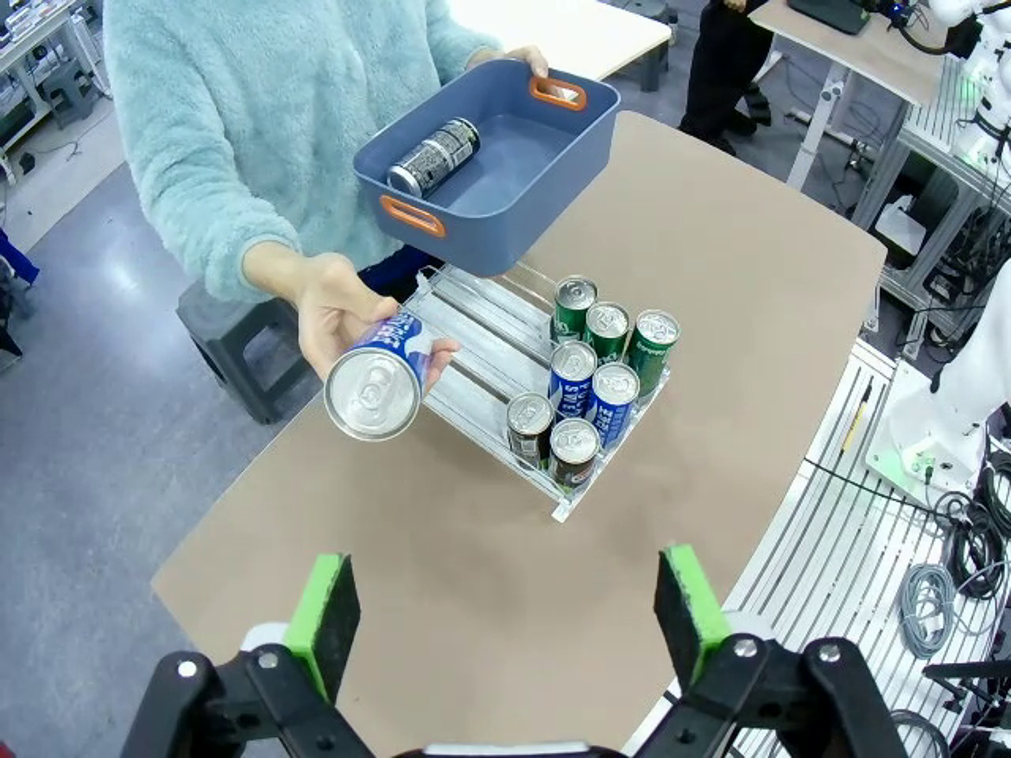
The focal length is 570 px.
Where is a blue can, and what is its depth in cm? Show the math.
Location: (616, 382)
Opposite edges: (591, 403), (632, 409)
Apparent span = √((632 - 591)² + (409 - 403)²) = 41 px
Physical span ≈ 4.4 cm
Distance from the camera = focal length × physical span / apparent span = 570 × 4.4 / 41 = 61.2 cm
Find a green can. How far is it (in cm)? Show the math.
Location: (657, 332)
Opposite edges: (629, 344), (666, 360)
Apparent span = √((666 - 629)² + (360 - 344)²) = 40 px
Physical span ≈ 4.6 cm
Distance from the camera = focal length × physical span / apparent span = 570 × 4.6 / 40 = 65.5 cm
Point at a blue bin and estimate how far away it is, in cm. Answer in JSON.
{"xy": [493, 93], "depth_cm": 66.5}
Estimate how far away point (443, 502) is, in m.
0.694
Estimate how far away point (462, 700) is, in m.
0.580
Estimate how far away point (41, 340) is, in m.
1.981
